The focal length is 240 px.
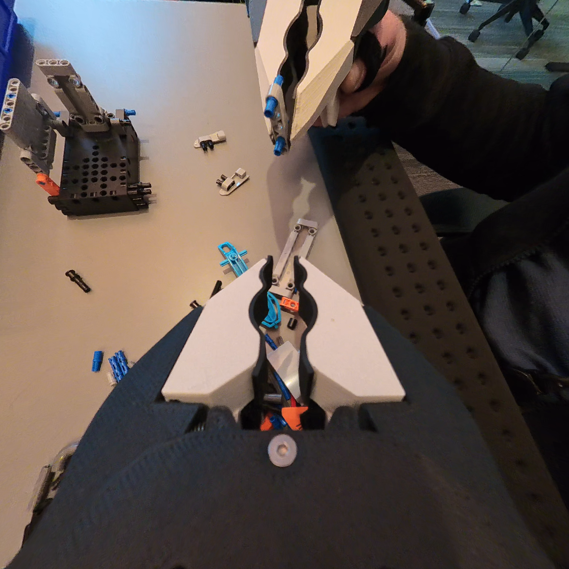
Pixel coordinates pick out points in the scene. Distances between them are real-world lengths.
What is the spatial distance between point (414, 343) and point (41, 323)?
0.316 metres

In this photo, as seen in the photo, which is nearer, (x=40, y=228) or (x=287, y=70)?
(x=287, y=70)

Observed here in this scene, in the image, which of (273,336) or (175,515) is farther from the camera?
(273,336)

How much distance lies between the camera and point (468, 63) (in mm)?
221

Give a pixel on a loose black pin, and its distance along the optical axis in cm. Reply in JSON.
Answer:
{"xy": [78, 281], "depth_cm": 20.7}

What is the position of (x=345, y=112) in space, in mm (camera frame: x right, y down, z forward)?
(55, -156, 217)

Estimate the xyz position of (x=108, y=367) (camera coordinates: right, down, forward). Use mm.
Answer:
(-142, 67, 192)

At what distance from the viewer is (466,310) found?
22.3cm

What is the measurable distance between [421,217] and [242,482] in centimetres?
28.5

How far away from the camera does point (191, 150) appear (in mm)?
279

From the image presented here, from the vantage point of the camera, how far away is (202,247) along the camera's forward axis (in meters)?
0.238

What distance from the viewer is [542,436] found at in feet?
0.659

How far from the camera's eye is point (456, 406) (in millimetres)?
61

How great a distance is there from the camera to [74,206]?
0.222 m

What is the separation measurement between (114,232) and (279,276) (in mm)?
166

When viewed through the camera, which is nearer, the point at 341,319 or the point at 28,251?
the point at 341,319

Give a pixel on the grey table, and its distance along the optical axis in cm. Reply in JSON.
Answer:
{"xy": [154, 277], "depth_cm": 22.2}

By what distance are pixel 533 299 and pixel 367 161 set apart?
0.209m

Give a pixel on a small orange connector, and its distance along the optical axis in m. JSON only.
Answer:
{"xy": [289, 303], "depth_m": 0.215}

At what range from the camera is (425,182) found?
4.241 feet
